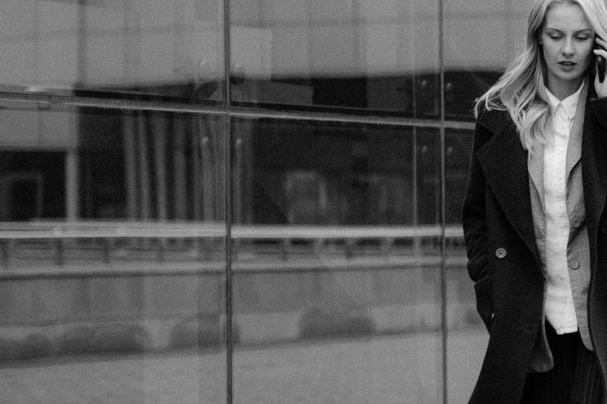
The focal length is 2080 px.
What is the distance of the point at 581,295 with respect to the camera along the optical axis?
19.0 feet

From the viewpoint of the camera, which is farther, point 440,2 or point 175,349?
point 440,2

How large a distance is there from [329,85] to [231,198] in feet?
2.16

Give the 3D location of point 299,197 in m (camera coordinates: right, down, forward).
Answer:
(-0.01, -0.02, 6.85)

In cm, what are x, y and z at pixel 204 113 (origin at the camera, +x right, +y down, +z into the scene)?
(-30, -27, 642)

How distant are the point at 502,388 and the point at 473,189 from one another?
0.60 metres

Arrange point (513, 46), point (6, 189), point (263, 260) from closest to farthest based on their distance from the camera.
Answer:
point (6, 189)
point (263, 260)
point (513, 46)

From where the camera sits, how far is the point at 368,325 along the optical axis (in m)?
7.21

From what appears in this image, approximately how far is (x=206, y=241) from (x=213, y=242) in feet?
0.11

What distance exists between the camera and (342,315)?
707cm

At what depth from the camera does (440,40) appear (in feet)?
25.0

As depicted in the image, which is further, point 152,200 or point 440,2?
point 440,2

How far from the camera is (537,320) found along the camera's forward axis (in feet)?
18.9

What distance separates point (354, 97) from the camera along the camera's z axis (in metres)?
7.12

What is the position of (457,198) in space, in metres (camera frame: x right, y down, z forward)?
(0.57, -0.01, 7.72)

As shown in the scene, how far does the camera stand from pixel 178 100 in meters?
6.31

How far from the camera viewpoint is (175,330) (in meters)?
6.30

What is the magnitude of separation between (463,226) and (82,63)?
117cm

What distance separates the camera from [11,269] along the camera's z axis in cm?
567

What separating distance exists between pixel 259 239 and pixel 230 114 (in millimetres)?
430

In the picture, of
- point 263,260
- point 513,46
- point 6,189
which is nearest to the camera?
point 6,189

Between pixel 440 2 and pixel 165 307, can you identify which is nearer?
pixel 165 307

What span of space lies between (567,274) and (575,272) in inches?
0.9
